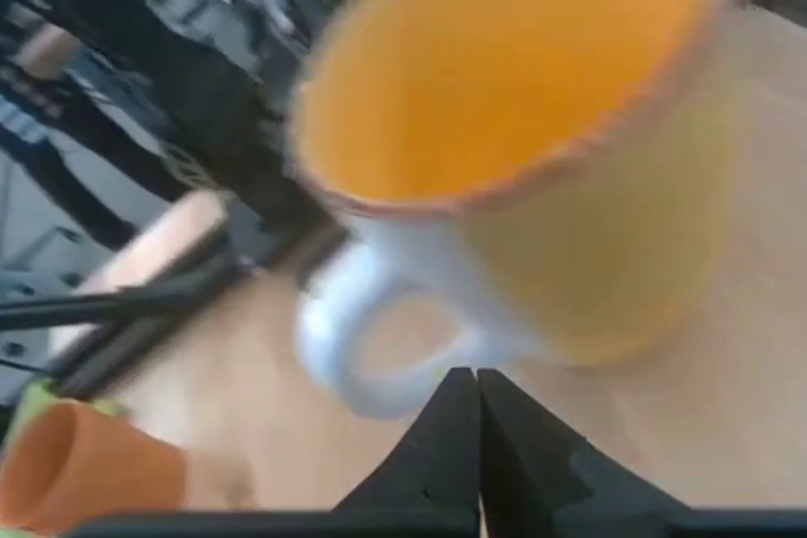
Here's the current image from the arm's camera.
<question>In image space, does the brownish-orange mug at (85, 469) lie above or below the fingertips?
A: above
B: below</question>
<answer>B</answer>
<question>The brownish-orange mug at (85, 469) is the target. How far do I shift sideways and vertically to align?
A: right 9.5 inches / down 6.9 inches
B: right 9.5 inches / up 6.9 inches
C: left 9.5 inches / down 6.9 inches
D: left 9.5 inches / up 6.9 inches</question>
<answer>C</answer>
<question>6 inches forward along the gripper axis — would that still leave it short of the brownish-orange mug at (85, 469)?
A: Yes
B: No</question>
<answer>A</answer>
